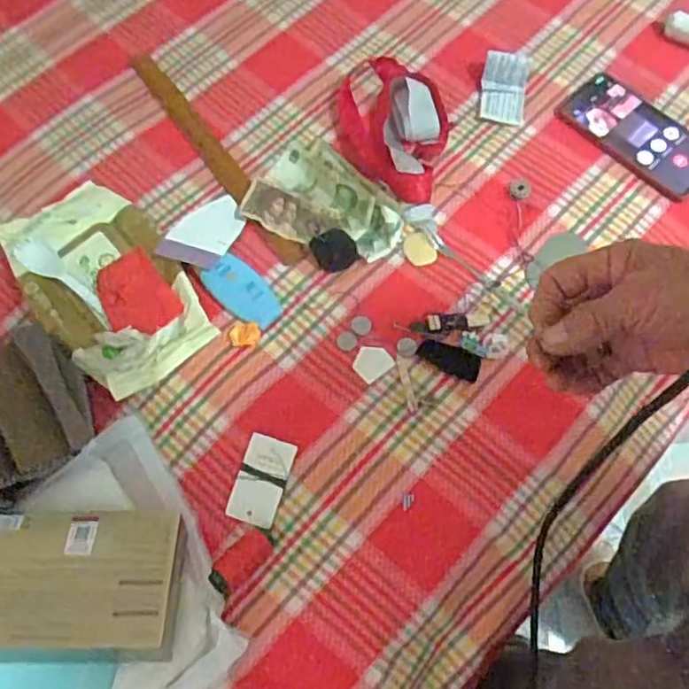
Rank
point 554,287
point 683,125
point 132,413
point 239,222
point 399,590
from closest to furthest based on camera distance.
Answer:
point 554,287
point 399,590
point 132,413
point 239,222
point 683,125

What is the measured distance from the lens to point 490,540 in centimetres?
55.0

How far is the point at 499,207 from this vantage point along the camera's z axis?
0.68 metres

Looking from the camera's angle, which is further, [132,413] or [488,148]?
[488,148]

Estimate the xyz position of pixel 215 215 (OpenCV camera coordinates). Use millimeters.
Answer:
(-128, -128, 662)

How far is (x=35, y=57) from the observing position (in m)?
0.76

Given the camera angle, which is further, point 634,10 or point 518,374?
point 634,10

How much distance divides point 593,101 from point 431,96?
18.0 cm

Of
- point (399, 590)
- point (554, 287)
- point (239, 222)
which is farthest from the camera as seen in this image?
point (239, 222)

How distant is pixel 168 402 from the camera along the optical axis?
59.3 centimetres

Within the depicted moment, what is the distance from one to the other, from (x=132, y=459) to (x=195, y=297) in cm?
15.4

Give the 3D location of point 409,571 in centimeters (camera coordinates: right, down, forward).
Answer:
(5.2, 18.1, 53.0)

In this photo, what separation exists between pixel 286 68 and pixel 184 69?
0.12m

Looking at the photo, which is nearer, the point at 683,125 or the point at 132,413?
the point at 132,413

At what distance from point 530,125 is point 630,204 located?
138 millimetres

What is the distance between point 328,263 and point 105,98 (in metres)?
0.32

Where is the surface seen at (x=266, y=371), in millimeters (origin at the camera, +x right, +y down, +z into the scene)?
(-71, 25, 605)

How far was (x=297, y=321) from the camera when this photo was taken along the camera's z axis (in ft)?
2.04

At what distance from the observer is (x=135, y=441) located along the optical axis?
0.58 metres

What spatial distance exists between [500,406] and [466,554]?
0.428 feet

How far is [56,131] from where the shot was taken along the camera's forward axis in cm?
71.7

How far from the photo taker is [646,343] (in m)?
0.38

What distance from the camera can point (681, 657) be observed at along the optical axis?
0.33 m
